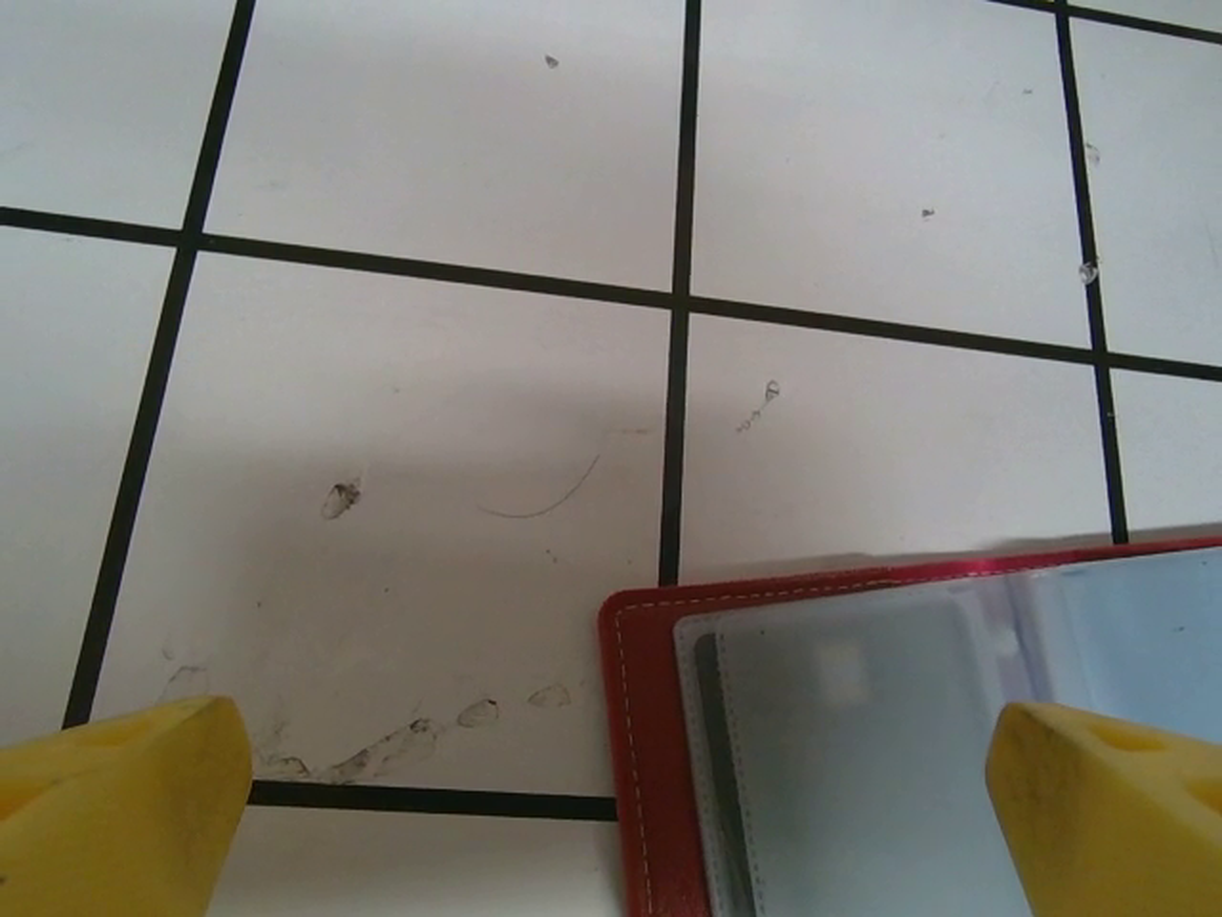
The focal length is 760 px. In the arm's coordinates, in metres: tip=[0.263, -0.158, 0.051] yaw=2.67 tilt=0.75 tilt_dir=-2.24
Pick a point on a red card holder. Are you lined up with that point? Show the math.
Red card holder: pixel (655, 793)
Spot straight below the gripper: (572, 718)
Gap right in the image: about 0.013 m
Gap up in the image: about -0.012 m
Image right, in the arm's axes = (cos(yaw), sin(yaw)) = (cos(2.67), sin(2.67)) = (-0.891, 0.454)
Image up, in the arm's axes = (-sin(yaw), cos(yaw)) = (-0.454, -0.891)
Move = gap right * image right + gap up * image up = 0.013 * (-0.891, 0.454) + (-0.012) * (-0.454, -0.891) = (-0.006, 0.017) m
New position = tip + move = (0.263, -0.158) + (-0.006, 0.017) = (0.257, -0.141) m
Distance to move = sqrt((-0.006)^2 + 0.017^2) = 0.018 m
Lined up (within 0.02 m)? 0.018 < 0.02, so yes
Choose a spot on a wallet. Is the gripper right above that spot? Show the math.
Wallet: pixel (804, 721)
Spot straight below the gripper: (572, 718)
Gap right in the image: about 0.039 m
Gap up in the image: about 0.000 m
Image right, in the arm's axes = (cos(yaw), sin(yaw)) = (cos(2.67), sin(2.67)) = (-0.891, 0.454)
Image up, in the arm's axes = (-sin(yaw), cos(yaw)) = (-0.454, -0.891)
Move = gap right * image right + gap up * image up = 0.039 * (-0.891, 0.454) + 0.000 * (-0.454, -0.891) = (-0.035, 0.018) m
New position = tip + move = (0.263, -0.158) + (-0.035, 0.018) = (0.228, -0.140) m
Distance to move = sqrt((-0.035)^2 + 0.018^2) = 0.039 m
Lined up (within 0.02 m)? 0.039 >= 0.02, so no
